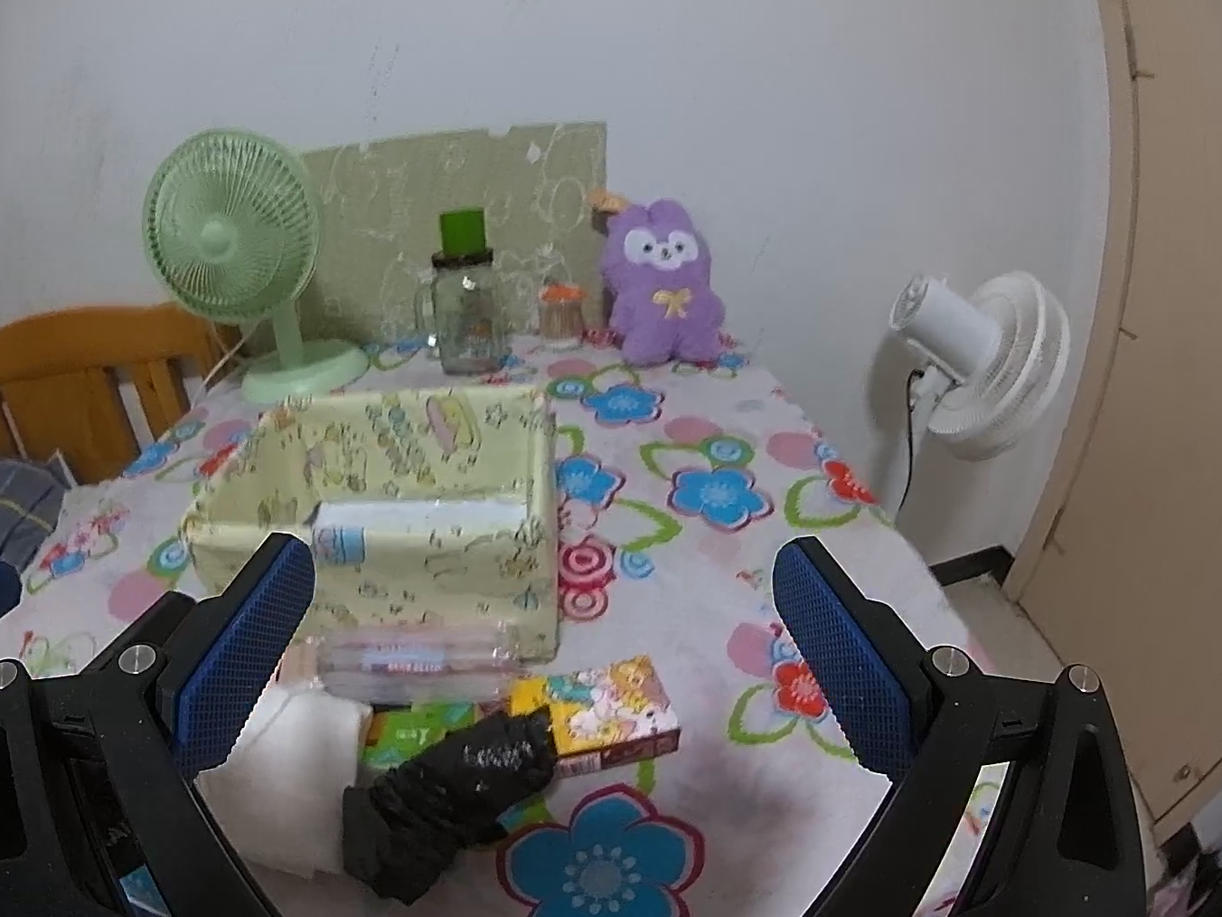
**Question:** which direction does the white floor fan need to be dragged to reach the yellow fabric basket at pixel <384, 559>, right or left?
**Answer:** left

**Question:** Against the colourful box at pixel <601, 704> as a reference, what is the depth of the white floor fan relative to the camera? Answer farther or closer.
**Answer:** farther

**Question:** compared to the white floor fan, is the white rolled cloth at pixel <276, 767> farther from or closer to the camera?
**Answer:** closer

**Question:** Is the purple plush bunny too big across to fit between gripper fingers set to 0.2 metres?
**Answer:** no

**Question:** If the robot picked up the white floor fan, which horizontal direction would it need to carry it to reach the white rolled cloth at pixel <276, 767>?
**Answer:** left

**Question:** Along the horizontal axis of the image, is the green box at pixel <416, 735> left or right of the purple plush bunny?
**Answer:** left

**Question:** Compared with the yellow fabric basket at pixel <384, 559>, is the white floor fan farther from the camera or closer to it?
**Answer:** farther

